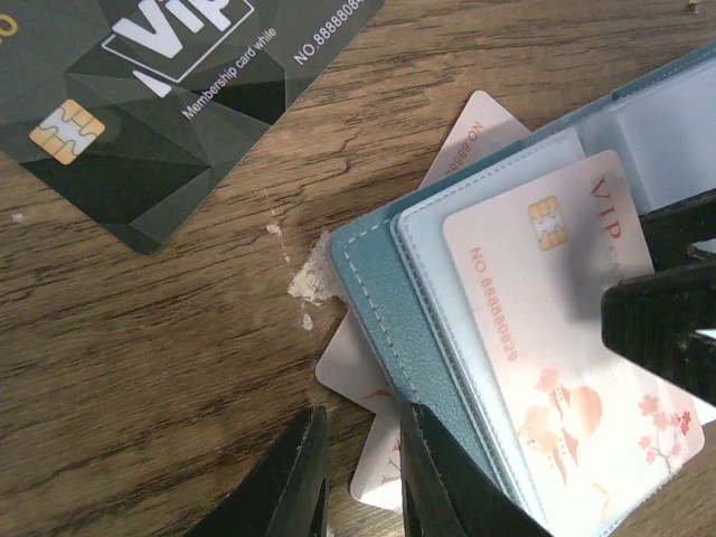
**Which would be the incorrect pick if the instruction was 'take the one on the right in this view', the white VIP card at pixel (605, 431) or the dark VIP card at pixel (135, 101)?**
The dark VIP card

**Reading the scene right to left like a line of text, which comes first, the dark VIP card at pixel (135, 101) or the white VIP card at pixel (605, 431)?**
The white VIP card

